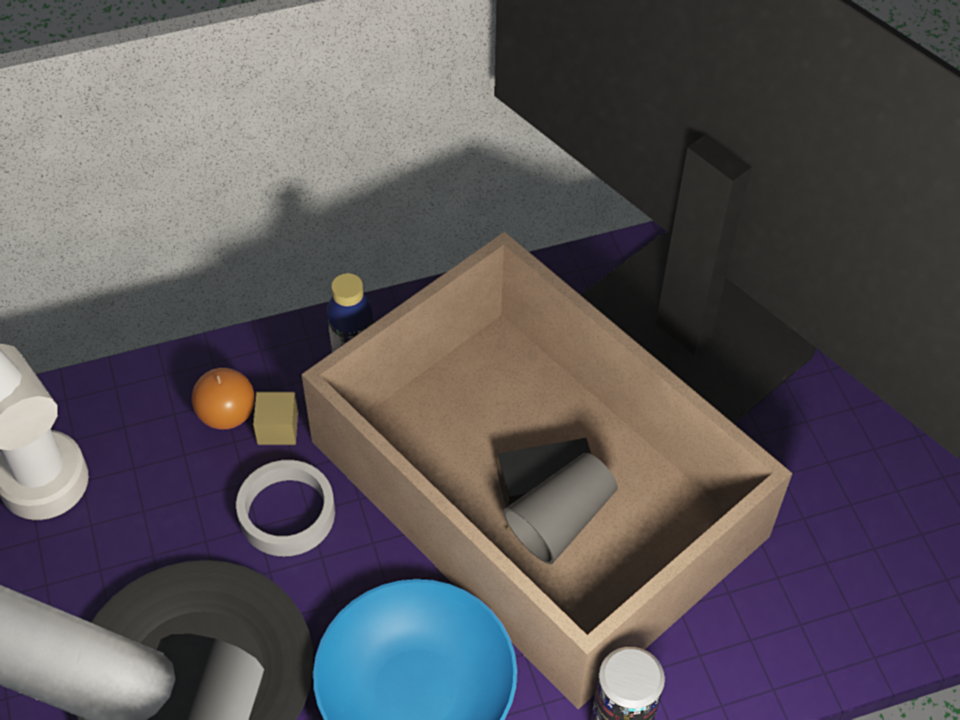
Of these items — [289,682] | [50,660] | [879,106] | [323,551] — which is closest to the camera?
[50,660]

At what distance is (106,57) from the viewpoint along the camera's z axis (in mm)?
1468

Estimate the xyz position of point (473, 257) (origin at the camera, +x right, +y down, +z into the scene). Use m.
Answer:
(-0.006, -0.102, 1.481)

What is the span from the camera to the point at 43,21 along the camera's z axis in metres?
2.982

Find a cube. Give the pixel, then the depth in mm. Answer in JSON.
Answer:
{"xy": [276, 418], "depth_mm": 1467}

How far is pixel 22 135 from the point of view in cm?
151.4

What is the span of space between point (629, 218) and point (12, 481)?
88.4 cm

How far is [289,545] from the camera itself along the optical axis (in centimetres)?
140.6

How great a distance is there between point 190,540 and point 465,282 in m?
0.368

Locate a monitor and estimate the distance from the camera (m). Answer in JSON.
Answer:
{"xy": [762, 186], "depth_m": 1.345}

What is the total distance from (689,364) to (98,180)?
2.160 feet

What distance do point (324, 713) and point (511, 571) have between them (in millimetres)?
204

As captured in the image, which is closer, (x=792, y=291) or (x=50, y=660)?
(x=50, y=660)

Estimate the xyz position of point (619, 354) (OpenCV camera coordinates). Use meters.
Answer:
(0.134, -0.005, 1.436)

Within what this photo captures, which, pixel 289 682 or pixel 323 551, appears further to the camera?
pixel 323 551

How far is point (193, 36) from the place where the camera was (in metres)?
1.482

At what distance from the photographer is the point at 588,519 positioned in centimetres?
138.0

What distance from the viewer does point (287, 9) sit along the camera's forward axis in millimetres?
1492

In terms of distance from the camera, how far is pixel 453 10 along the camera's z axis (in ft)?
5.130
